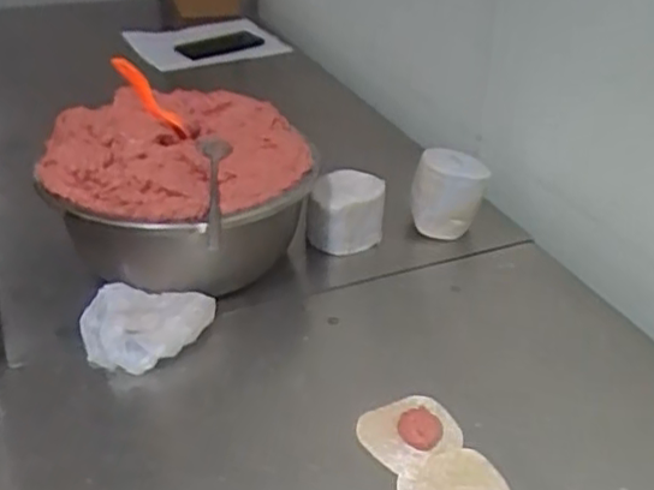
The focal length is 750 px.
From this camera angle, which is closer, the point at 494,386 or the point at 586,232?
the point at 494,386

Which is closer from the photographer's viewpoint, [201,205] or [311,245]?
[201,205]

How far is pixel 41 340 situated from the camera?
2.462ft

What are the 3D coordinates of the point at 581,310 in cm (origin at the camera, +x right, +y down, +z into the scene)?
(27.5, 7.1, 80.1)

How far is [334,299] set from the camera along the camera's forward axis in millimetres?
806

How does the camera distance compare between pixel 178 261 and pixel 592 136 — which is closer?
pixel 178 261

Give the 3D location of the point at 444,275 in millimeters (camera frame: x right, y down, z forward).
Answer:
(129, 34, 818)

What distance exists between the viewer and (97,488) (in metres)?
0.596

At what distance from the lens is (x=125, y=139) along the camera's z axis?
2.433 feet

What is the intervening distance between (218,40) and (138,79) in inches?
26.63

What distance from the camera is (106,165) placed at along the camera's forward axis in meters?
0.746

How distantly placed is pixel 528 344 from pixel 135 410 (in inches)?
15.03

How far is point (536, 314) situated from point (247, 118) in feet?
1.280

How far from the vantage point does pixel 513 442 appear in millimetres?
637

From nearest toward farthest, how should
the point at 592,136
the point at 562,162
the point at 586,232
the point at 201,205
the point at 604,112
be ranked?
the point at 201,205 < the point at 604,112 < the point at 592,136 < the point at 562,162 < the point at 586,232

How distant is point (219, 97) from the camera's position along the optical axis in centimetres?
91.3

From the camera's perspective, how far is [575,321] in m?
0.785

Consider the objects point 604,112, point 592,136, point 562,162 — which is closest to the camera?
point 604,112

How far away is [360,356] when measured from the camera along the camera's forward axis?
738 mm

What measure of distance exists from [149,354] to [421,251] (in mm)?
369

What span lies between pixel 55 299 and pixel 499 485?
1.798 feet

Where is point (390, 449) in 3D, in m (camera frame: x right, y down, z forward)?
(0.053, 0.172, 0.627)

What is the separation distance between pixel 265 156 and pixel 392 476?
35.8 cm
